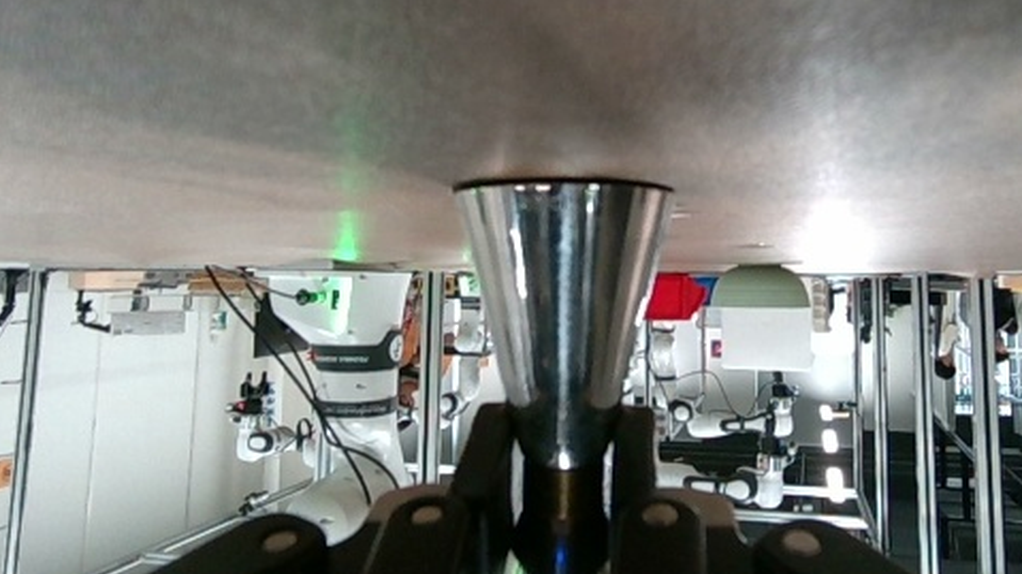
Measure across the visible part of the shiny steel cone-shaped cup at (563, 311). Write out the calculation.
Real size ≈ 4.9 cm
Edges: (563, 180), (563, 468)
Size in the image = 468 - 180 = 288 px
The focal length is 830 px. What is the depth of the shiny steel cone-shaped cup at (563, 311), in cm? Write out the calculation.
Distance = focal length · real size / size in the image = 830 · 4.9 / 288 = 14.1 cm
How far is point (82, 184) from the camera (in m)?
0.17
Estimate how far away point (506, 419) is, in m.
0.15
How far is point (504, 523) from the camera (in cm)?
13.8
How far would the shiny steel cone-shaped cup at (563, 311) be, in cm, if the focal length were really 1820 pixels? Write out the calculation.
Distance = focal length · real size / size in the image = 1820 · 4.9 / 288 = 31.0 cm
